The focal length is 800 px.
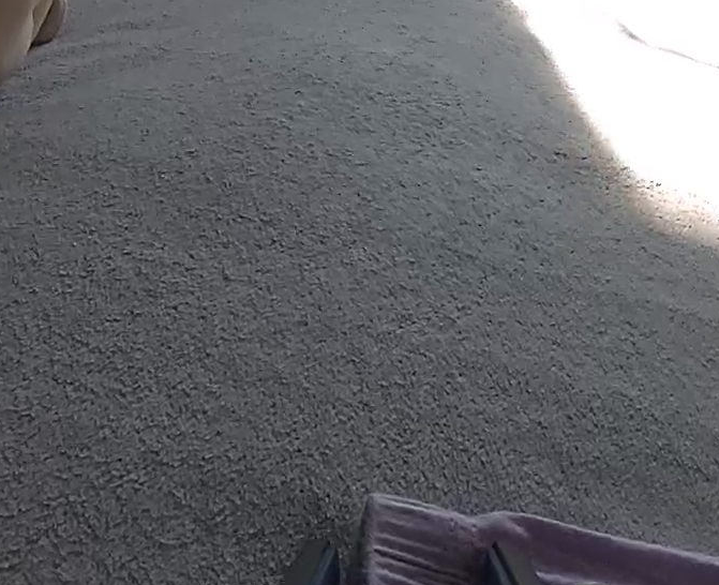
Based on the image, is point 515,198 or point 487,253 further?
point 515,198

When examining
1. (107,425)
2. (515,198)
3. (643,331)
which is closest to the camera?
(107,425)

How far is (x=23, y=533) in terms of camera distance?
6.10 inches

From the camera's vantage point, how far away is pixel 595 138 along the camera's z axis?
1.290ft

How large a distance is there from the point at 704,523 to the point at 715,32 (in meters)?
0.678

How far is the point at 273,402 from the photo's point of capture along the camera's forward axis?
0.202 meters

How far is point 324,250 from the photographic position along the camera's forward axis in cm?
26.3

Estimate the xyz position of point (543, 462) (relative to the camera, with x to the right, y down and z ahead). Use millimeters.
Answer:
(48, 44, 200)

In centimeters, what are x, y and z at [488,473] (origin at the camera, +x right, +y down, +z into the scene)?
(3.2, 4.5, 19.3)

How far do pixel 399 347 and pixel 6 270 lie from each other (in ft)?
0.394

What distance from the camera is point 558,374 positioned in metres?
0.229

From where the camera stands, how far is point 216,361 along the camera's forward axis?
21.1 centimetres

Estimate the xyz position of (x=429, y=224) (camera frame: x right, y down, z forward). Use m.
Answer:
(0.025, -0.025, 0.287)

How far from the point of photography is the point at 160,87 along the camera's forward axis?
34.8 centimetres

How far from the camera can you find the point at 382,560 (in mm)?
148

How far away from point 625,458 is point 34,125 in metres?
0.253

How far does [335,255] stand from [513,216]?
8.2cm

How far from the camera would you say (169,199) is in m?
0.271

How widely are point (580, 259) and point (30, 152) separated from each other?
210 millimetres

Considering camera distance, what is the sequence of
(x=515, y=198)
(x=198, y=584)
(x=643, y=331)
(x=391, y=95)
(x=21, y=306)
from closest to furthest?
(x=198, y=584) < (x=21, y=306) < (x=643, y=331) < (x=515, y=198) < (x=391, y=95)

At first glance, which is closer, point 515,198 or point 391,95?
point 515,198
